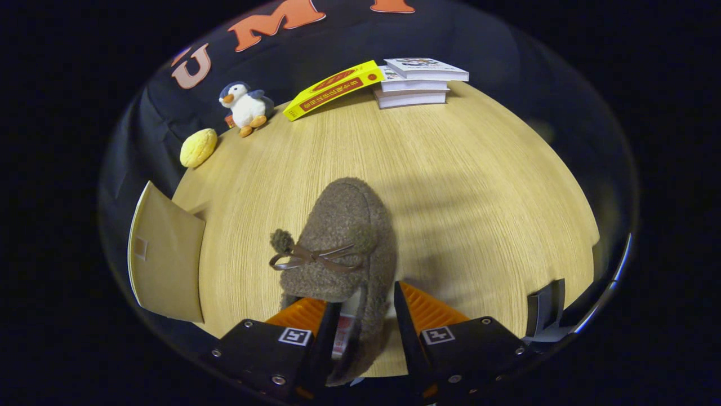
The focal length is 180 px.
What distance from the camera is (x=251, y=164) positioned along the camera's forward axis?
1.092 feet

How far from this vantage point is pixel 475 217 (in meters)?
0.187

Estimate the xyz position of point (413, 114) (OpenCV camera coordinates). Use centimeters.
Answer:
(9.3, -21.7, 31.0)

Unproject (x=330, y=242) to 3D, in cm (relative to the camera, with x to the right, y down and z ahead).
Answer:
(-3.0, 3.1, 15.0)

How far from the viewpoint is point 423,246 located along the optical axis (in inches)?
7.22

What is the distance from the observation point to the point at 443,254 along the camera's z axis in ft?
0.572

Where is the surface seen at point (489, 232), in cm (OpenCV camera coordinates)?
(13.9, 2.9, 17.5)

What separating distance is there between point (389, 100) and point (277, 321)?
425 millimetres

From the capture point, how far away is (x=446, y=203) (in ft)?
0.670

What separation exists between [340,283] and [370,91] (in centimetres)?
50.4

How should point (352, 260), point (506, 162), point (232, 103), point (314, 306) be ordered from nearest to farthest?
point (314, 306), point (352, 260), point (506, 162), point (232, 103)

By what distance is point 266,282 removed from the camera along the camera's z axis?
7.60 inches

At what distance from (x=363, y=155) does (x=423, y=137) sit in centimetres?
10.6

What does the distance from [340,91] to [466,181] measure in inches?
13.18

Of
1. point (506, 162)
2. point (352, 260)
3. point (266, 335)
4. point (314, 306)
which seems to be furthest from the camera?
point (506, 162)

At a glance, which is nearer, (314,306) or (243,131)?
(314,306)

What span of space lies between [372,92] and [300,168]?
31.7 centimetres

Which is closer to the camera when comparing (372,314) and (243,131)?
(372,314)

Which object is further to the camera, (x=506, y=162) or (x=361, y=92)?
(x=361, y=92)

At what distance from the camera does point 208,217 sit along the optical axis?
0.928 ft

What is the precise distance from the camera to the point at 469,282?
152 millimetres

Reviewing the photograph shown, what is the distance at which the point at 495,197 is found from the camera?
195 millimetres
